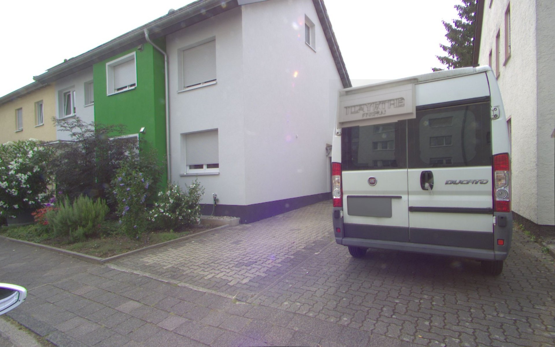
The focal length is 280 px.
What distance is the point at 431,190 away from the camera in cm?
335

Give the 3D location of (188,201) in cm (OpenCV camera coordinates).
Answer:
(-229, 56, 726)

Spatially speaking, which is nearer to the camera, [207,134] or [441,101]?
[441,101]

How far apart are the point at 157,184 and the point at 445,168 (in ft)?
24.0

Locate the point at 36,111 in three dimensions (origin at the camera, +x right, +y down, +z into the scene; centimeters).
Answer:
(-1266, -341, 1488)

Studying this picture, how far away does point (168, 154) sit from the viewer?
9.41 m

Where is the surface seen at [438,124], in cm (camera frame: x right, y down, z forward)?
(187, -60, 331)

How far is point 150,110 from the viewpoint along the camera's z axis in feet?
30.5

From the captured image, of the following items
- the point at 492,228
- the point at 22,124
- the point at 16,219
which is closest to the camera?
the point at 492,228

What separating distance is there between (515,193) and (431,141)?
963 millimetres

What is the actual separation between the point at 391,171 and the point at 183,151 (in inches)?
295

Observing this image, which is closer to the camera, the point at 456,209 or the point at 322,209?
the point at 456,209

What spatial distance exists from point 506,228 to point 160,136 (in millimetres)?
9087

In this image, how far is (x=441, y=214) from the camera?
3.32m

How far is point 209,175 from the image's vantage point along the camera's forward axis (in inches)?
345

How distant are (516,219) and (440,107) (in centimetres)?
139

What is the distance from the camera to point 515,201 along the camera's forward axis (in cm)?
298

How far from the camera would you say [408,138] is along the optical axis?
3.44m

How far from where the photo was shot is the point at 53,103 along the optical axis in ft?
45.7

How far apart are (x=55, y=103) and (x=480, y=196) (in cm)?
1722

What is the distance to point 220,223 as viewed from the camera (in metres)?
7.89

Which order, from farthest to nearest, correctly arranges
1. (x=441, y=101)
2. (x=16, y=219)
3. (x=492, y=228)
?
(x=16, y=219), (x=441, y=101), (x=492, y=228)

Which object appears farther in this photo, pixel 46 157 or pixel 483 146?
pixel 46 157
